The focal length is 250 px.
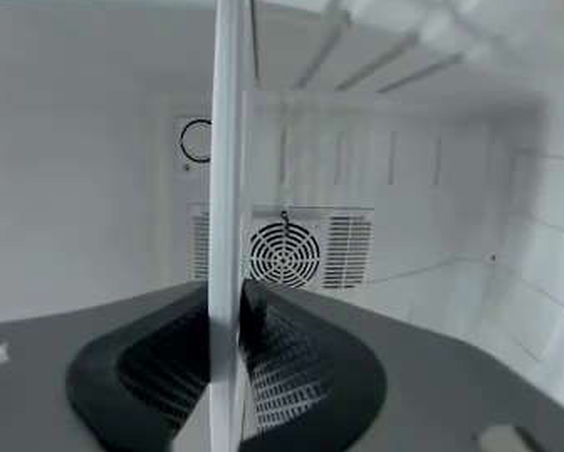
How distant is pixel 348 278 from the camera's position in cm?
31.2

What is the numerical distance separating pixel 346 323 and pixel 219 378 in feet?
0.207

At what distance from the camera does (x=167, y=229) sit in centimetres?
27.7

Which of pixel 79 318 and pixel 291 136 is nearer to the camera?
pixel 79 318

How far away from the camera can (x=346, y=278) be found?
31.2cm

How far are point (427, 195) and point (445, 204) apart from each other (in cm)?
3.3

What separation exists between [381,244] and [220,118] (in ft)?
0.902

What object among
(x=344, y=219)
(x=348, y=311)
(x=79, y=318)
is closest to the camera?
(x=79, y=318)

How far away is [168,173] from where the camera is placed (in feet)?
0.849

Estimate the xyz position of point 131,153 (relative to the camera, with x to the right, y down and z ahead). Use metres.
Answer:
(-0.145, -0.066, 0.211)

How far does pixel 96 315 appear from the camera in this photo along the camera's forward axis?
0.224 ft

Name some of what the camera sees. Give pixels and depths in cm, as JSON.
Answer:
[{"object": "shelf", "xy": [227, 162], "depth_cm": 8.4}]

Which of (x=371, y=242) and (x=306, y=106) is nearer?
(x=306, y=106)

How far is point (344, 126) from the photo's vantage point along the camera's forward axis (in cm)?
25.8

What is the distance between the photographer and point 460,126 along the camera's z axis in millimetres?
281

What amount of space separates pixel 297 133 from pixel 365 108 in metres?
0.079

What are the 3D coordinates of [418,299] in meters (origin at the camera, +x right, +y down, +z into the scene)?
(0.184, 0.104, 0.338)

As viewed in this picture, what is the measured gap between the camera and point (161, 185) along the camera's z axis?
261mm
